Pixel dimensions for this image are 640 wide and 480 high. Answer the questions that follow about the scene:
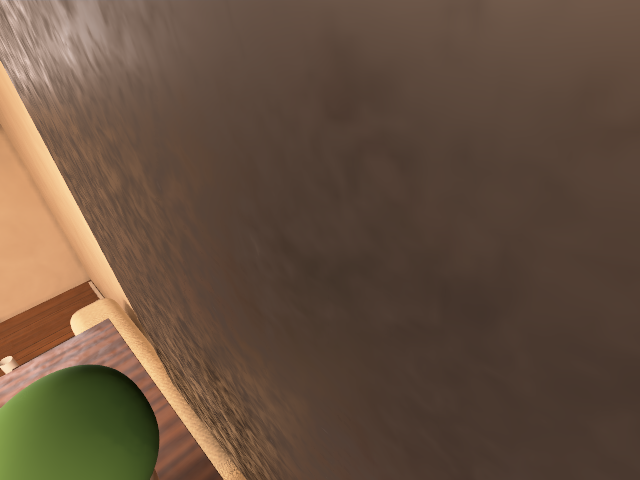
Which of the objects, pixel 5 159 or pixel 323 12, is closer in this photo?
pixel 323 12

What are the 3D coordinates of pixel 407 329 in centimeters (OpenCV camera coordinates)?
(4.8, 4.9, 19.8)

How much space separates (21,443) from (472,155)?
23.88 inches

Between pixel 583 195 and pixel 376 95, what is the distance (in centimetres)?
8.0

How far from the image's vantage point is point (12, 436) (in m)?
0.455

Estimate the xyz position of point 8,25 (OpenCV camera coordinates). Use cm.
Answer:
(-50.6, -34.8, 59.2)

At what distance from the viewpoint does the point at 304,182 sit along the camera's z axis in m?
0.205

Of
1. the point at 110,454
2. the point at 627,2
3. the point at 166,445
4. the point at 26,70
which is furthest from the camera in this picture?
the point at 166,445

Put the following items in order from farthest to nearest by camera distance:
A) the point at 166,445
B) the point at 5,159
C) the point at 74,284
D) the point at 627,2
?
the point at 74,284 > the point at 5,159 > the point at 166,445 > the point at 627,2

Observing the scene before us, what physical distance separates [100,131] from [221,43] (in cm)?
36.1

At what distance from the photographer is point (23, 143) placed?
98.82 inches

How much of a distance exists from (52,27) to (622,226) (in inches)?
22.05

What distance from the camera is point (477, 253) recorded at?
0.472 ft

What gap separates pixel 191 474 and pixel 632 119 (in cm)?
93.2

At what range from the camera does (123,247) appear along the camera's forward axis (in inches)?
30.54

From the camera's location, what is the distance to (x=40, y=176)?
2738 millimetres

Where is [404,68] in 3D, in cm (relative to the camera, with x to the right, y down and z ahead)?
(3.0, -6.1, 13.1)

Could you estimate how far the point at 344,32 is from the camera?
0.465ft

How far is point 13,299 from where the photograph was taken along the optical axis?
374.3cm

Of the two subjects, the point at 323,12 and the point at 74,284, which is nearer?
the point at 323,12

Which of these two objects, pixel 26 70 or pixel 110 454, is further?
pixel 26 70

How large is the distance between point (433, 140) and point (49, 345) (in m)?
4.191

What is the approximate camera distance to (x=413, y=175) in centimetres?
14.9
